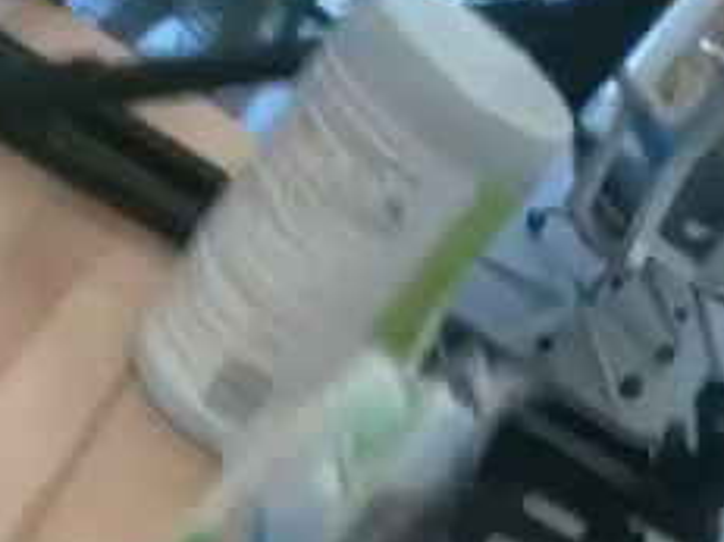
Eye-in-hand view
How far does the spot at pixel (x=249, y=346) lie from the point of view of this shot? No need to be exact. Reply in plain English.
Its depth is about 460 millimeters.
Checking: how far is the spot at pixel (x=114, y=224) from my camera right now? No need to be exact. Reply in plain English.
Looks like 589 millimeters.
distance camera the spot at pixel (x=681, y=449)
No need to be exact. Reply in plain English.
The depth is 648 millimeters.
Which one is closer up, the spot at pixel (x=672, y=67) or the spot at pixel (x=4, y=224)? Reply in plain English.
The spot at pixel (x=4, y=224) is the nearer one.
camera to the spot at pixel (x=540, y=136) distance pls
No need to be exact. Reply in plain English.
It's about 415 millimeters away.
Camera-to-spot at pixel (x=10, y=161) range? No need to be exact. Reply in plain English.
Approximately 583 millimeters.
In the actual world, the spot at pixel (x=672, y=67) is how far from the spot at pixel (x=10, y=161)? No need to be exact. Reply in plain English.
Roughly 3991 millimeters.
Next, the distance between the spot at pixel (x=4, y=224) and the spot at pixel (x=249, y=346). No need to be exact. Reply in plain English.
That's roughly 155 millimeters.
